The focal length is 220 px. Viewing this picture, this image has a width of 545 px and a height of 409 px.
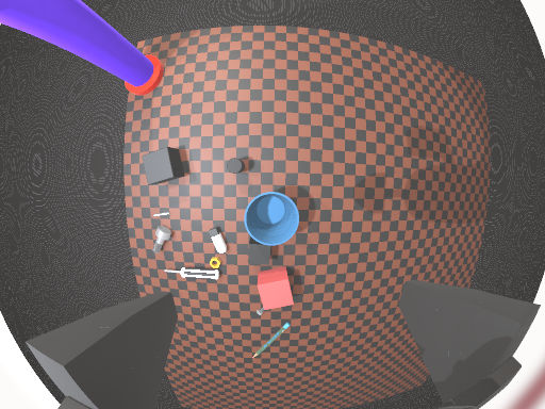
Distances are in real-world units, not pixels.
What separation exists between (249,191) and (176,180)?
0.477ft

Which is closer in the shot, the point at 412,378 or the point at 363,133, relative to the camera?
the point at 363,133

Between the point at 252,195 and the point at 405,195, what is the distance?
1.048 feet

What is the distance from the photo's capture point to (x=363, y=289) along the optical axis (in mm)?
445

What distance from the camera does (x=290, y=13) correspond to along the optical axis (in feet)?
3.154

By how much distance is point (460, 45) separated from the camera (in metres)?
0.976

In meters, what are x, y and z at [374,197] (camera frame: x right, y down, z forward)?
(0.204, -0.014, 0.413)

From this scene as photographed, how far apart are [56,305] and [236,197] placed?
7.686 feet

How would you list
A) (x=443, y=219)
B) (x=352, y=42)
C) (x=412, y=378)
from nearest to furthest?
(x=352, y=42)
(x=443, y=219)
(x=412, y=378)

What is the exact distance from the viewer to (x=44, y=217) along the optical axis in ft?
3.599

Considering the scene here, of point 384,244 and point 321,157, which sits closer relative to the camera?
point 321,157

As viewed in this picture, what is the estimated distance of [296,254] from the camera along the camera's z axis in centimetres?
42.6

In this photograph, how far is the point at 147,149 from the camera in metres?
0.386

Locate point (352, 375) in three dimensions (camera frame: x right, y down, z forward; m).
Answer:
(0.241, 0.512, 0.495)

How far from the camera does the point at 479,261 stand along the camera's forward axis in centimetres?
125.2

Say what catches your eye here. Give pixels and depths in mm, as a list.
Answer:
- cylinder [235, 165]: 352 mm
- screwdriver [198, 273]: 405 mm
- nut [215, 259]: 413 mm
- plug [217, 240]: 398 mm
- block [259, 252]: 384 mm
- cup [271, 218]: 410 mm

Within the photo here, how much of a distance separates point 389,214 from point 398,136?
0.165 m

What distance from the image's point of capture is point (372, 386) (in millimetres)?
512
